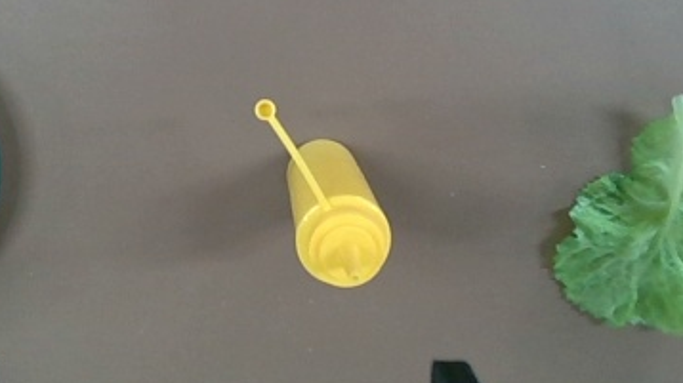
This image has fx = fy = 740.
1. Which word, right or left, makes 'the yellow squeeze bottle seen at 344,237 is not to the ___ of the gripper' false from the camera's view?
right
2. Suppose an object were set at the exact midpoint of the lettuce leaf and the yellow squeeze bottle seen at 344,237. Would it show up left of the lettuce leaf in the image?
yes
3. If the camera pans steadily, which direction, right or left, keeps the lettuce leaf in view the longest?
right
